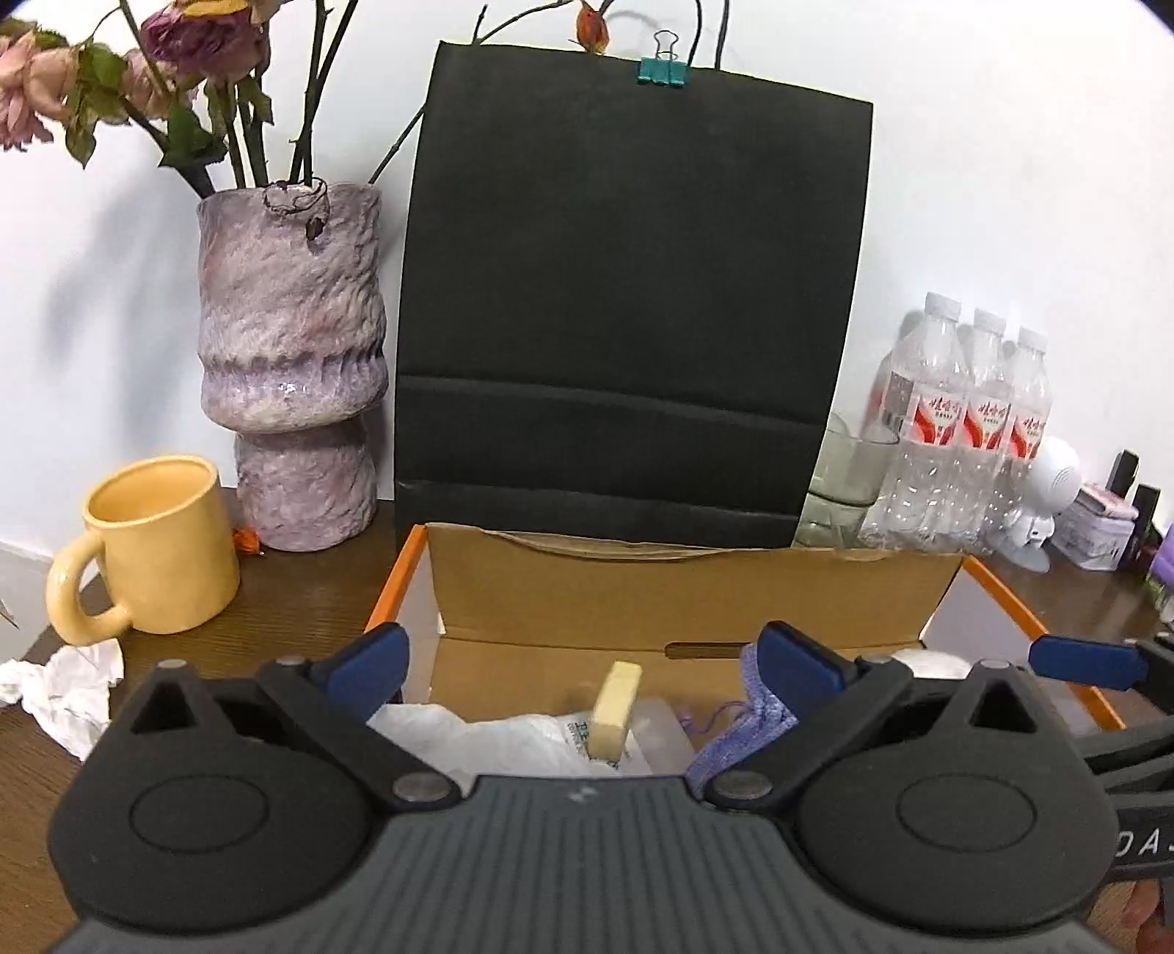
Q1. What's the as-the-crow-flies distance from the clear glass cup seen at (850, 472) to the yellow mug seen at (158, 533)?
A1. 0.446 m

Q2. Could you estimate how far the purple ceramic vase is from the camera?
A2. 0.269 m

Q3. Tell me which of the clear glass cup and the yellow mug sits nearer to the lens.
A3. The yellow mug

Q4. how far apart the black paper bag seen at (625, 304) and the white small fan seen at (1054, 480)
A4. 0.459 m

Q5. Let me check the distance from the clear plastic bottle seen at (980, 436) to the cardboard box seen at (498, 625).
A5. 0.416 m

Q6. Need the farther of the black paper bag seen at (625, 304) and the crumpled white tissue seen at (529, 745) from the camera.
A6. The black paper bag

